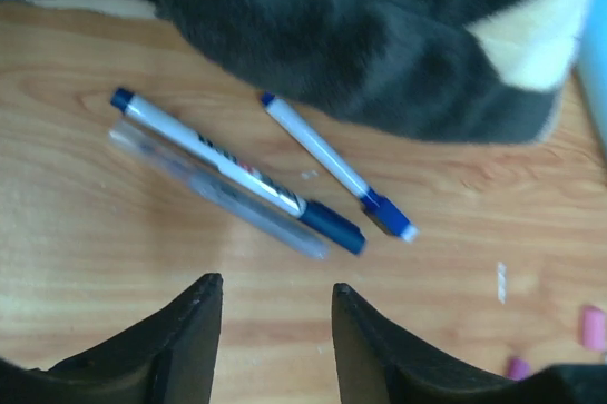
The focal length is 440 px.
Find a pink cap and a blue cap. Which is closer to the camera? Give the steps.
Pink cap: at (594, 316), depth ~ 31.0 cm
Blue cap: at (321, 218), depth ~ 22.0 cm
Depths: 22.0 < 31.0
Closer to the camera: blue cap
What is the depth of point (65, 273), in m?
0.194
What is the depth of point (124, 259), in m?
0.202
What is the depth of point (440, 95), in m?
0.138
